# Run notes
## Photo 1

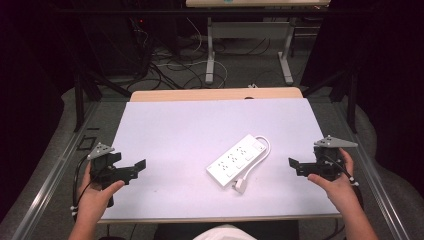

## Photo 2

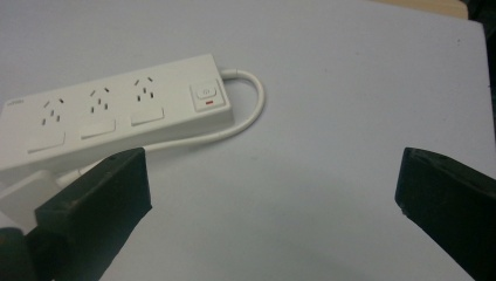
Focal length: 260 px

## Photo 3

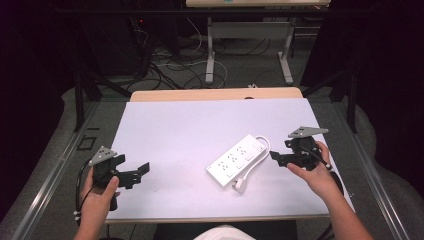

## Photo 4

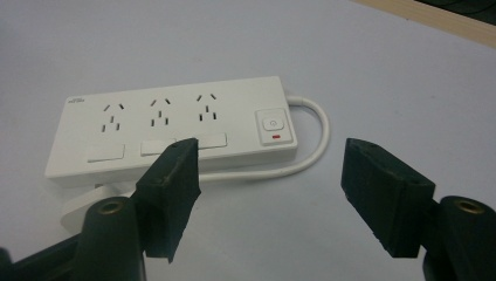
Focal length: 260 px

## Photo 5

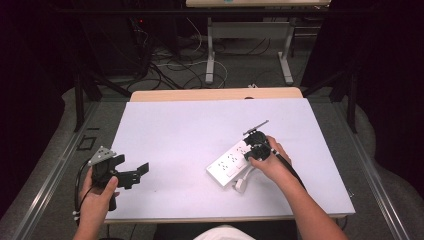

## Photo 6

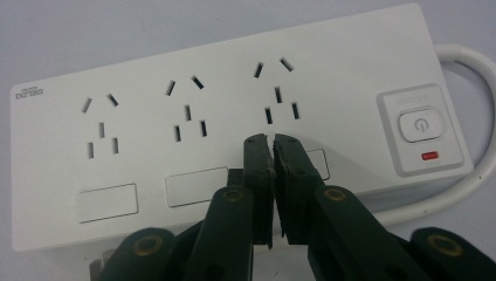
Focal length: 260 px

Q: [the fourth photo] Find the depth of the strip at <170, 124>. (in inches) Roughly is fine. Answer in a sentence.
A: The estimated depth of the strip at <170, 124> from the camera is 9 inches.
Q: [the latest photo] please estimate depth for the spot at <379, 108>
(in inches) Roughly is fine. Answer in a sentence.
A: Judging by eye, the spot at <379, 108> is 5 inches from the camera.
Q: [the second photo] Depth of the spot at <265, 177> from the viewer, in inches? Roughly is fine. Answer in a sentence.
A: Judging by eye, the spot at <265, 177> is 9 inches from the camera.
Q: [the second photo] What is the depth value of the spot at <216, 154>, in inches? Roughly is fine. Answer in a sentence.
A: From where the picture was taken, the spot at <216, 154> is about 9 inches away.
